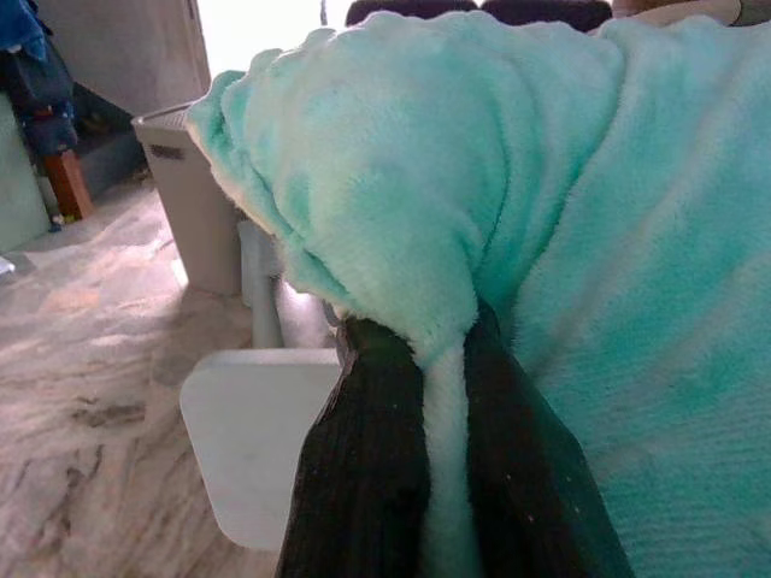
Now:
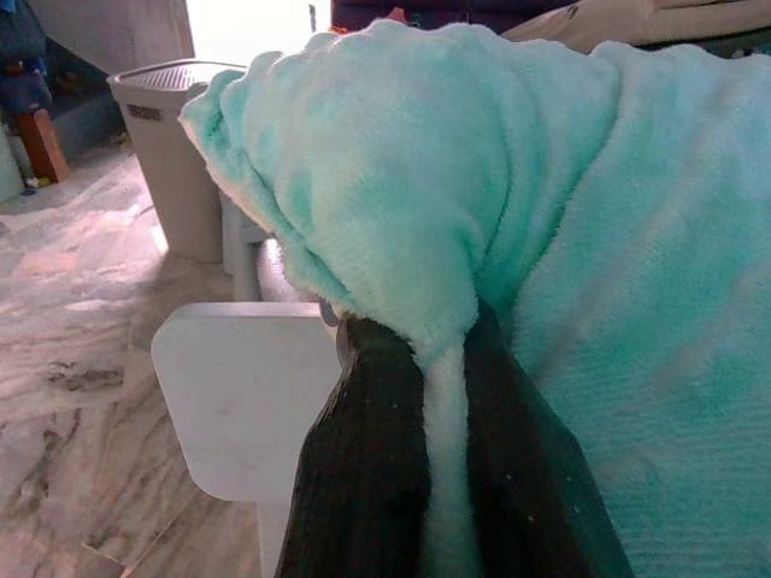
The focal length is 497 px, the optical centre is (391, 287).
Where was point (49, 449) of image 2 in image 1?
[72, 487]
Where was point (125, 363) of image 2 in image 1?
[147, 398]
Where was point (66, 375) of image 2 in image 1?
[89, 411]
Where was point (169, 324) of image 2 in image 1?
[195, 372]
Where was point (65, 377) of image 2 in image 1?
[88, 413]
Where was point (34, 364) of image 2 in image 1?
[57, 400]
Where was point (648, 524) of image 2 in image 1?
moved
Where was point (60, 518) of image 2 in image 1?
[82, 559]
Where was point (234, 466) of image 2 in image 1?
[259, 514]
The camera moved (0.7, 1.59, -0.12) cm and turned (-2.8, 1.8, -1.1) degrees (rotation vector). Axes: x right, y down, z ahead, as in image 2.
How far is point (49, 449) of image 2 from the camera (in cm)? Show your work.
In image 1: (72, 487)
Lens distortion: small
Without the rotation = (72, 487) rotated by (2.8, -1.8, 1.1) degrees = (52, 457)
Shift in y = 457 - 449 = 8 px, too small to triangulate
Estimated depth ≈ 103.9 cm
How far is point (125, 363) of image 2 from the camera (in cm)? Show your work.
In image 1: (147, 398)
Lens distortion: small
Without the rotation = (147, 398) rotated by (2.8, -1.8, 1.1) degrees = (128, 369)
Shift in y = 369 - 363 = 6 px, too small to triangulate
Estimated depth ≈ 125.3 cm
